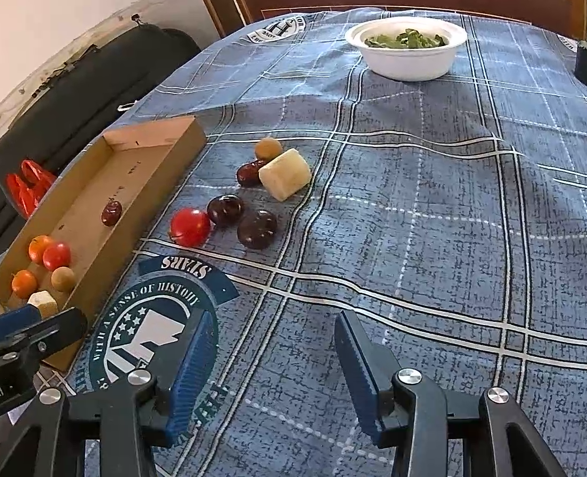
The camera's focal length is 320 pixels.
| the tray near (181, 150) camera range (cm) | 31.2 |
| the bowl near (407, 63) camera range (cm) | 28.6 |
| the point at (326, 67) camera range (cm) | 39.3 |
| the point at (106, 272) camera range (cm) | 23.9 |
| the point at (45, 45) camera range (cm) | 89.5 |
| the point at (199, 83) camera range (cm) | 49.0 |
